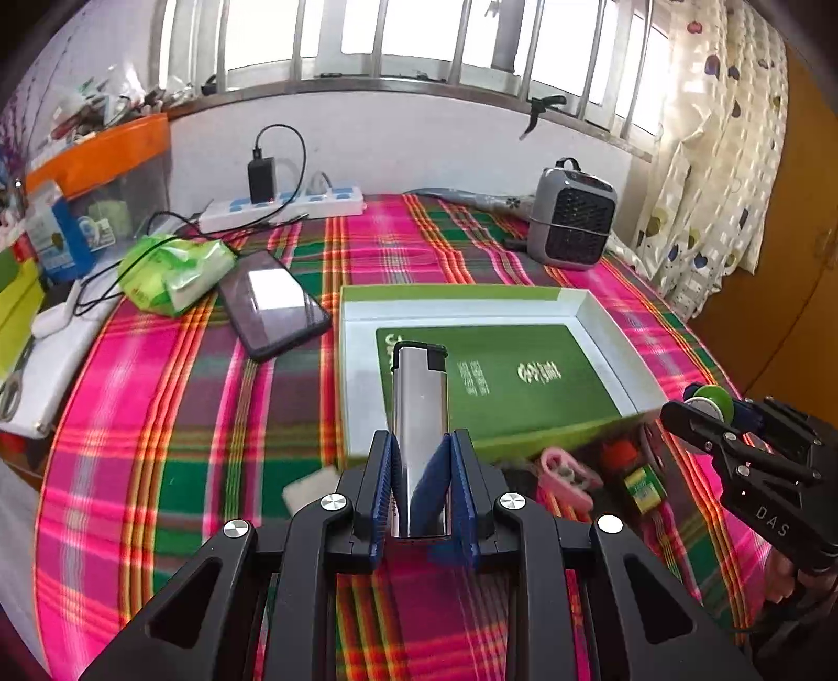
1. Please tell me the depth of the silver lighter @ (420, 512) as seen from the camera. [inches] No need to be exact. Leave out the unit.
4
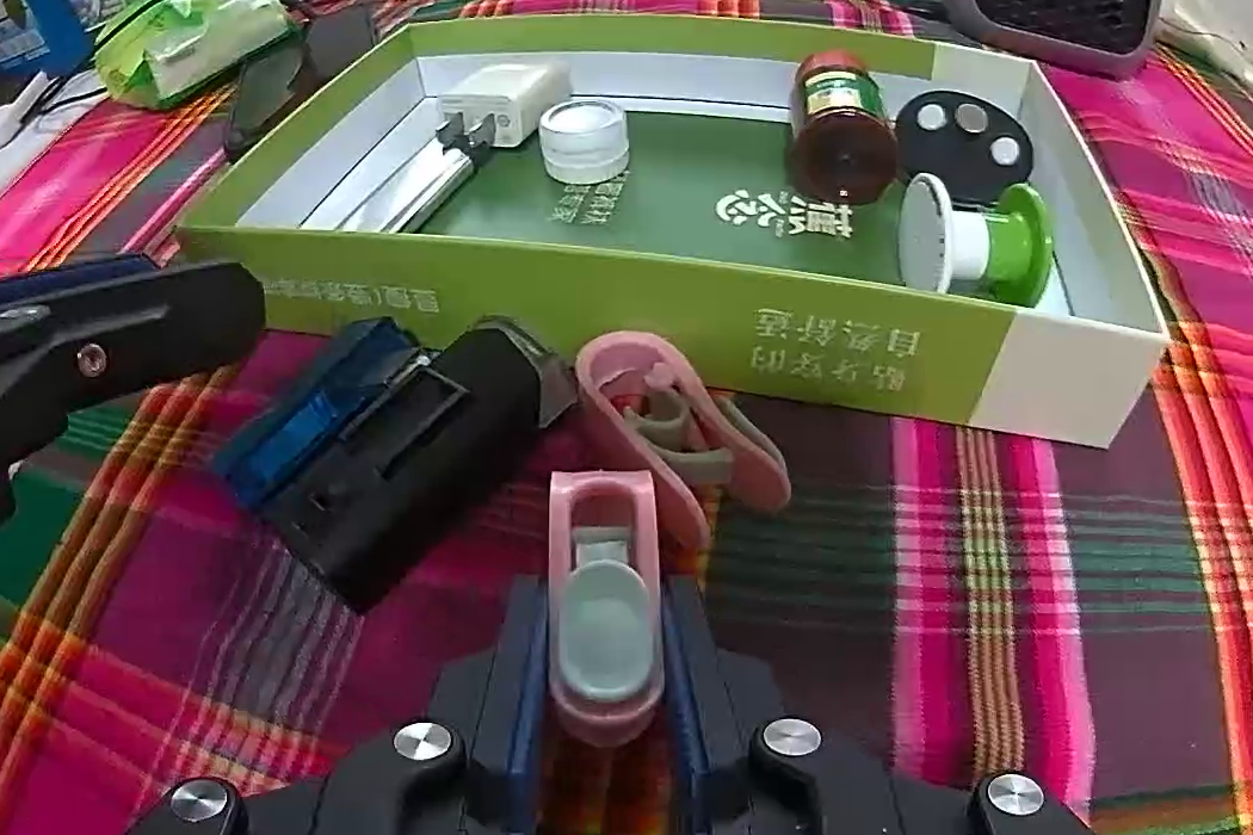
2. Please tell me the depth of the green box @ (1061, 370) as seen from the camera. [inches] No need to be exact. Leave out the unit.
5
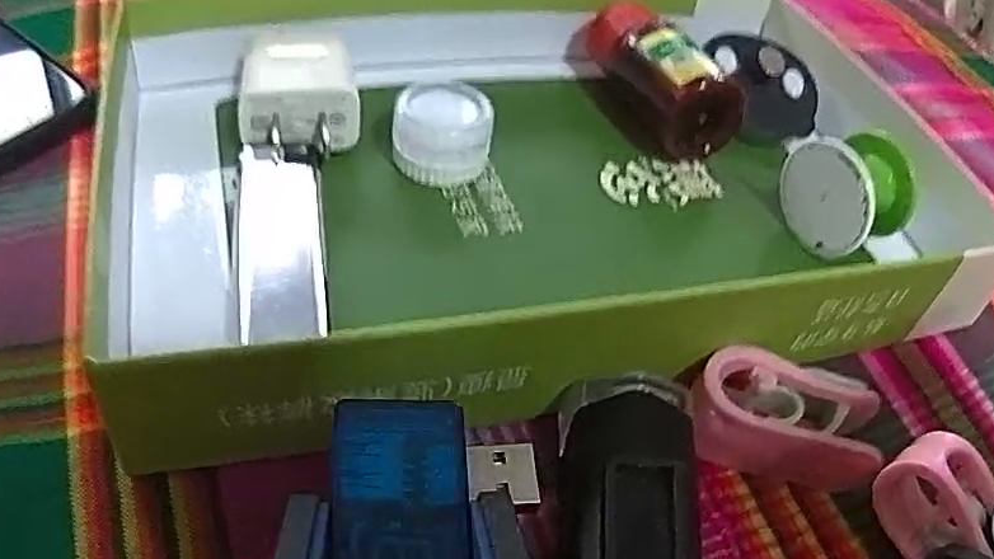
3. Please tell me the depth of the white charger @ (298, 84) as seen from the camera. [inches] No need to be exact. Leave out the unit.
8
